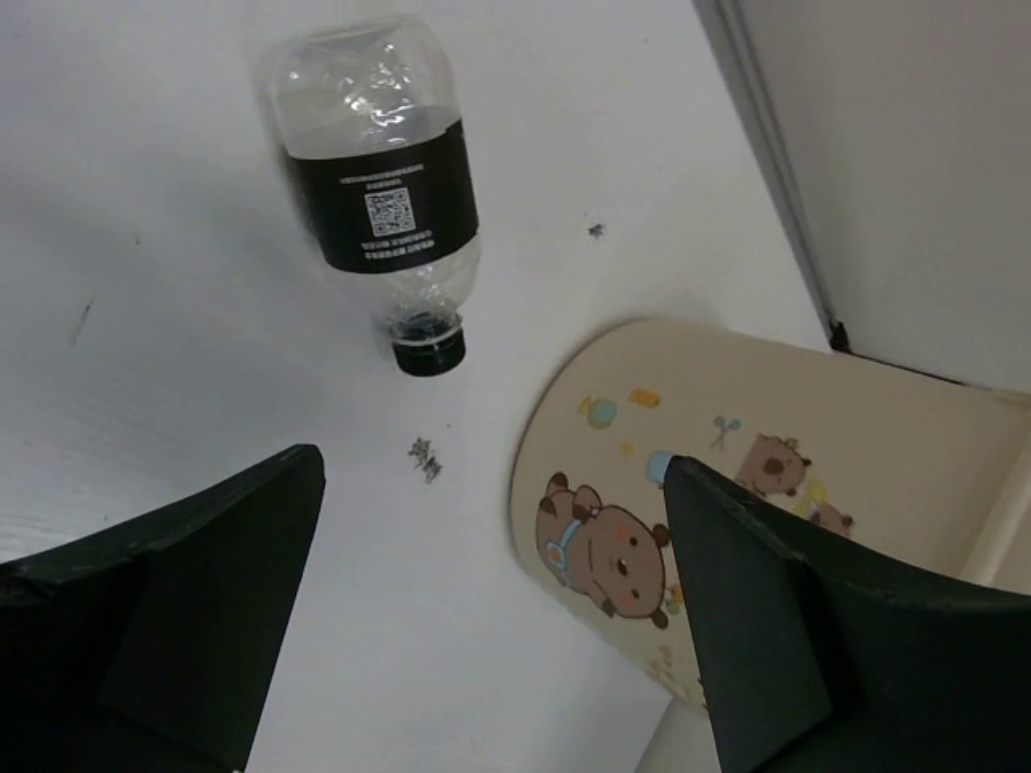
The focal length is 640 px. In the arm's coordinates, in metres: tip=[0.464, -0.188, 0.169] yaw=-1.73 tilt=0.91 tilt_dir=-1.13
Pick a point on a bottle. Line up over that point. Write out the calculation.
Bottle: pixel (360, 97)
Where the gripper would land: (225, 329)
Offset right in the picture ~ 0.039 m
Offset up in the picture ~ 0.081 m
Picture right, in the arm's axes = (cos(yaw), sin(yaw)) = (cos(-1.73), sin(-1.73)) = (-0.159, -0.987)
Picture up, in the arm's axes = (-sin(yaw), cos(yaw)) = (0.987, -0.159)
Move = offset right * picture right + offset up * picture up = 0.039 * (-0.159, -0.987) + 0.081 * (0.987, -0.159) = (0.074, -0.051) m
Target = tip + move = (0.464, -0.188) + (0.074, -0.051) = (0.538, -0.239) m
Distance to move = sqrt(0.074**2 + (-0.051)**2) = 0.090 m
Already lined up (within 0.02 m)? 0.090 >= 0.02, so no
